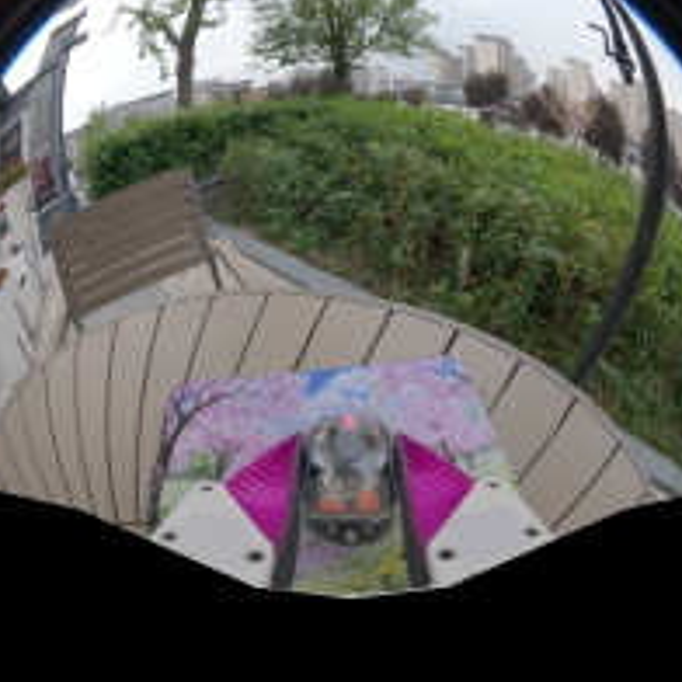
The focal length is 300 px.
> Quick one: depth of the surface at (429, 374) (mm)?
260 mm
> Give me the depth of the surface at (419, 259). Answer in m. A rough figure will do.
1.56 m
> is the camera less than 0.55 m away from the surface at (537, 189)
nope
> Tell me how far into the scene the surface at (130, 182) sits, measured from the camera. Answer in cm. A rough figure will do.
219 cm
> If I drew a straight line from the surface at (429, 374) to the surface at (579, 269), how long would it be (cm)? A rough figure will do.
115 cm
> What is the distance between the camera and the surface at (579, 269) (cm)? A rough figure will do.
93 cm
